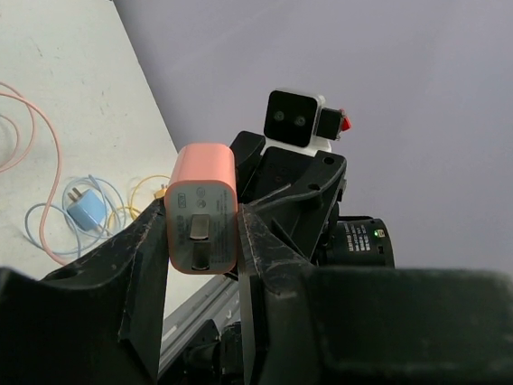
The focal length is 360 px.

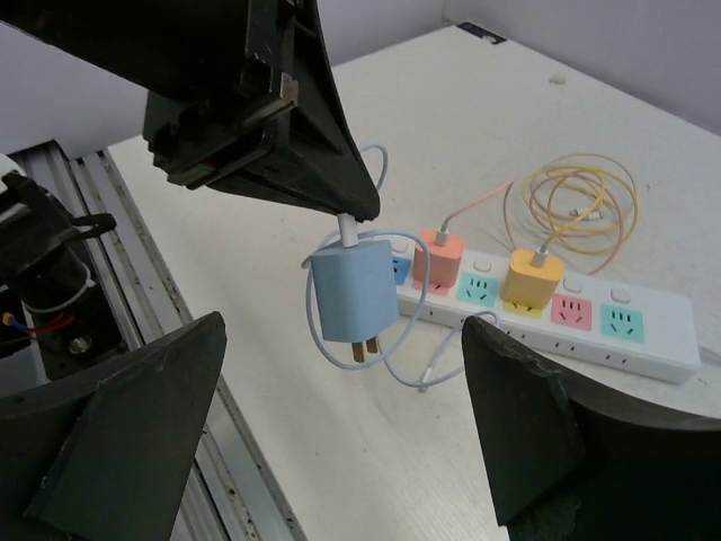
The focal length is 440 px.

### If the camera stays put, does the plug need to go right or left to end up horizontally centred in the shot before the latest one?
right

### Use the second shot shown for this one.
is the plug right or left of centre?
right

